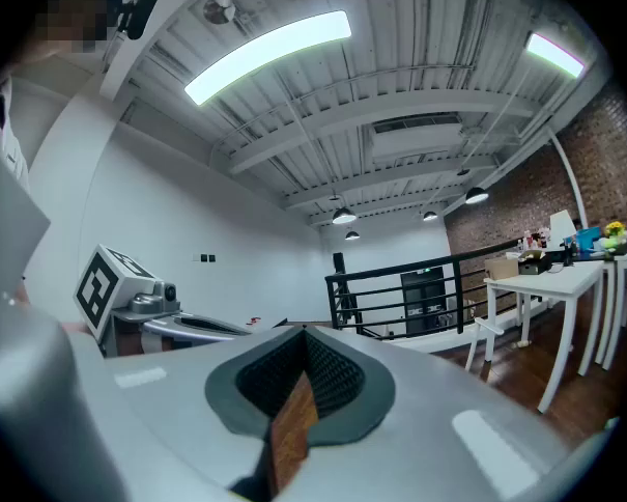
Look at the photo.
What distance is the surface at (295,157) from the camera at? Answer: 2.53 meters
Seen from the camera, which is farther off, the surface at (355,259) or the surface at (222,257)? Answer: the surface at (355,259)
If I drew a straight line from the surface at (443,231) to the surface at (295,157), how long would it be? Answer: 6.26 meters
Assess if the surface at (443,231) is at a larger distance from the camera than the surface at (341,140). Write 1 for yes and 0 for no. Answer: 1
At what distance from the camera does the surface at (418,213) appear? Answer: 5.54 meters
For this image, determine the depth of the surface at (402,156). Answer: 2.19 meters
